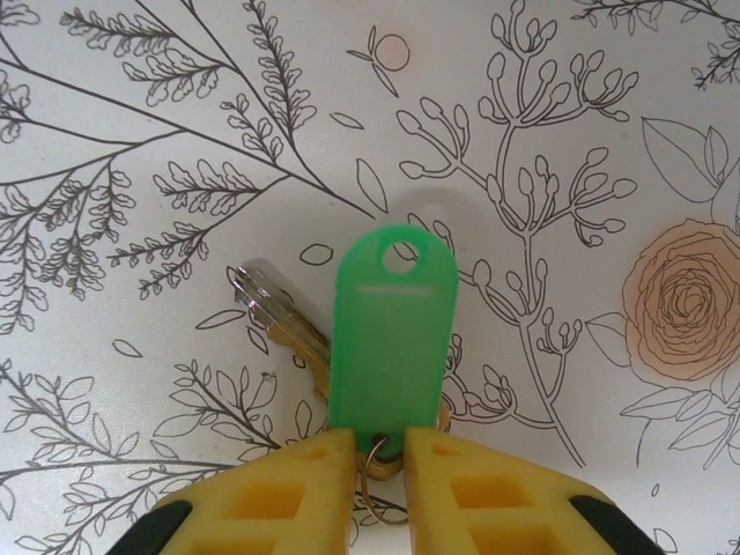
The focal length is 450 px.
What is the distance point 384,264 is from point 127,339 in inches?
2.00

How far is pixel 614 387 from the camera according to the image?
0.345 feet

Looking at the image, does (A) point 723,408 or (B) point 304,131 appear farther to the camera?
(A) point 723,408

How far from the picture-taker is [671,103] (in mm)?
99

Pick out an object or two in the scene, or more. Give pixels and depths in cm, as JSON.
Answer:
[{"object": "green-tagged key", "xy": [391, 330], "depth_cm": 8.3}, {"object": "metal blade", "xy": [275, 310], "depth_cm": 8.8}]

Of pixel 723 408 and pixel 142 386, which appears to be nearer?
pixel 142 386

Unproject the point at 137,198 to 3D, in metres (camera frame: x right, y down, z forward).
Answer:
(-0.043, -0.014, 0.082)

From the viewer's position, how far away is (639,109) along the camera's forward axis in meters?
0.098

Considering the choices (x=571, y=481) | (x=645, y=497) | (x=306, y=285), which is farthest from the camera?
(x=645, y=497)

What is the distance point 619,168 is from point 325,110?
0.065 m

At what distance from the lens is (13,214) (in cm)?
7.8

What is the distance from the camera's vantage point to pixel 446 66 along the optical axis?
0.292 feet

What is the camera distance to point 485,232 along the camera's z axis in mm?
95

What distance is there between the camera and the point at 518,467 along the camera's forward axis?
0.233 ft

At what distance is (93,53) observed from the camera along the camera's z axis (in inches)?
3.06

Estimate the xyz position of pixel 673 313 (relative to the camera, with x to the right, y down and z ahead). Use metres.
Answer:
(0.071, 0.009, 0.106)

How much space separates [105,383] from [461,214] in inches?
3.03

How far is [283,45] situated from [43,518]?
0.101 m
